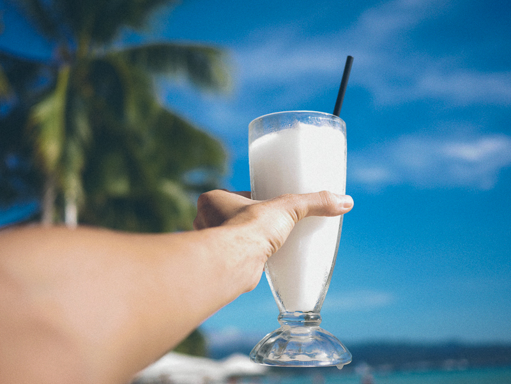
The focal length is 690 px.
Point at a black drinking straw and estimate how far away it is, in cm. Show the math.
Position in the image: (343, 86)
Endpoints: (336, 115), (350, 56)
Span in the image = √((350 - 336)² + (115 - 56)²) = 61 px
True span ≈ 4.7 cm
Depth = focal length × true span / span in the image = 690 × 4.7 / 61 = 53.2 cm
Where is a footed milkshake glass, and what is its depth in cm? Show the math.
Position in the image: (310, 239)
Endpoints: (298, 111), (302, 366)
Span in the image = √((302 - 298)² + (366 - 111)²) = 255 px
True span ≈ 18.5 cm
Depth = focal length × true span / span in the image = 690 × 18.5 / 255 = 50.1 cm
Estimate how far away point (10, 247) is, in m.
0.319
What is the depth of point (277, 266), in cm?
50.1
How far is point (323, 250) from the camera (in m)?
0.506
